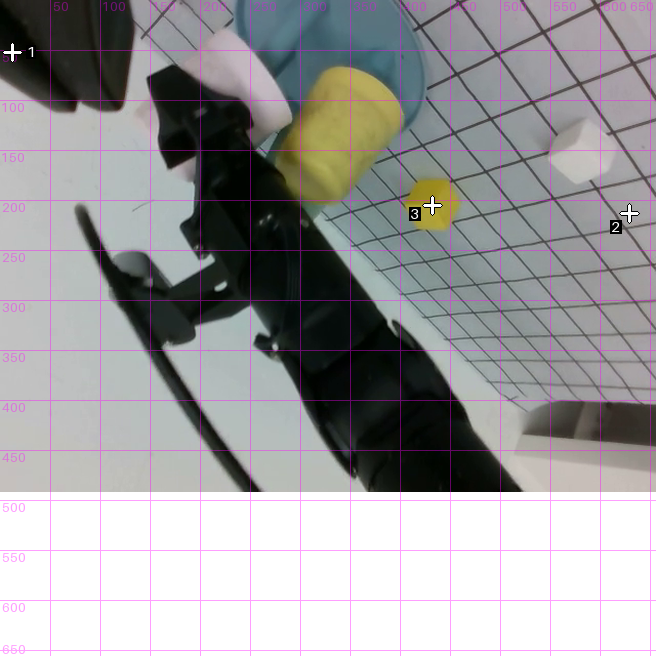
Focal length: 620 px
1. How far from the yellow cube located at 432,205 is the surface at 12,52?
44.6 cm
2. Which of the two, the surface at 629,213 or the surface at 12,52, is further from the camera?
The surface at 629,213
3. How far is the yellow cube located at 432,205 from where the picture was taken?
51.7 cm
